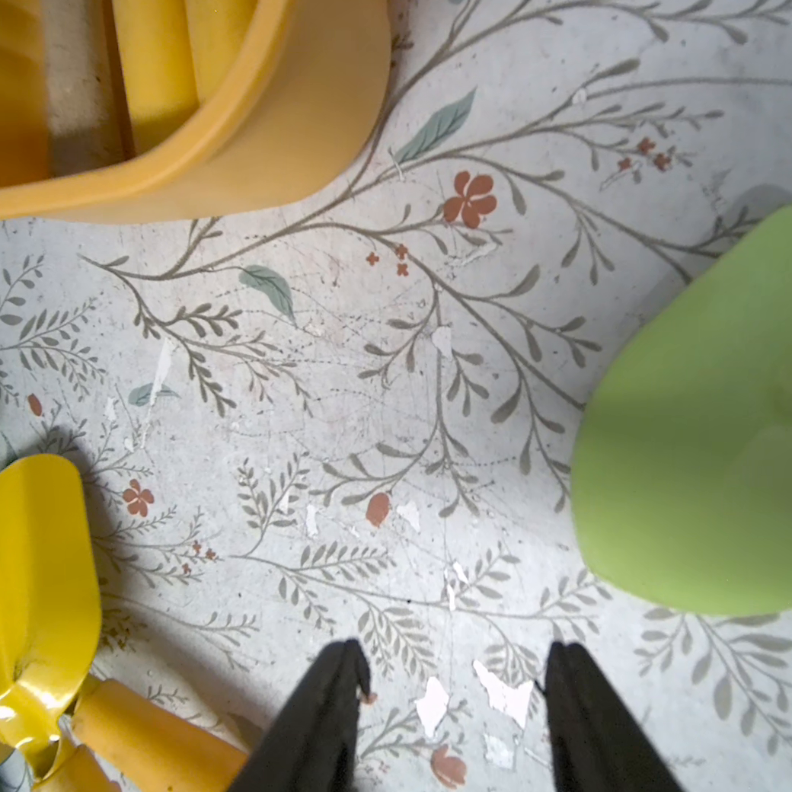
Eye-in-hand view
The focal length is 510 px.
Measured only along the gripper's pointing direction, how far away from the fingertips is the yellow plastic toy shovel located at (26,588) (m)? About 0.067 m.
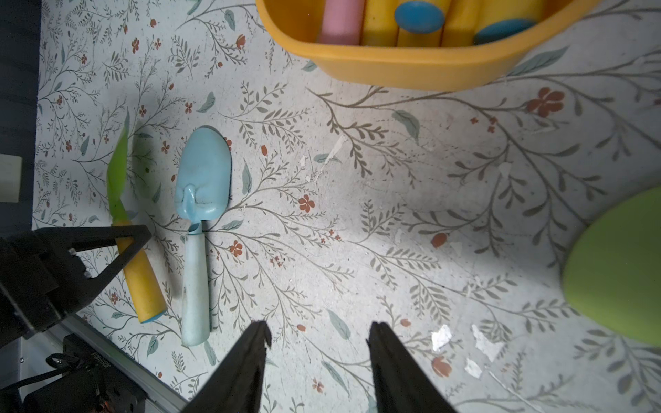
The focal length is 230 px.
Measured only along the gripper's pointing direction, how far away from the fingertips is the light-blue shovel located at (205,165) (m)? About 0.156 m.
